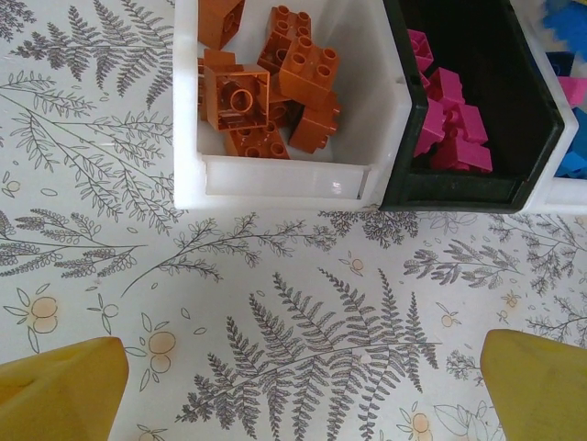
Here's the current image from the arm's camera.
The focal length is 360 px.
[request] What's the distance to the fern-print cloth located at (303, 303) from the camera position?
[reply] 214 millimetres.
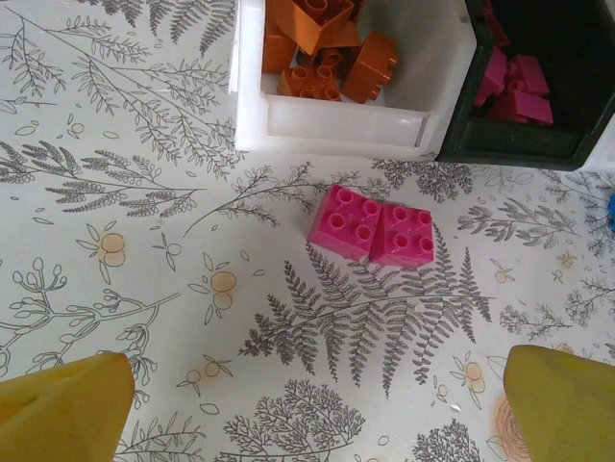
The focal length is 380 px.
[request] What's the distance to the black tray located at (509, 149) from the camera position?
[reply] 240 millimetres.
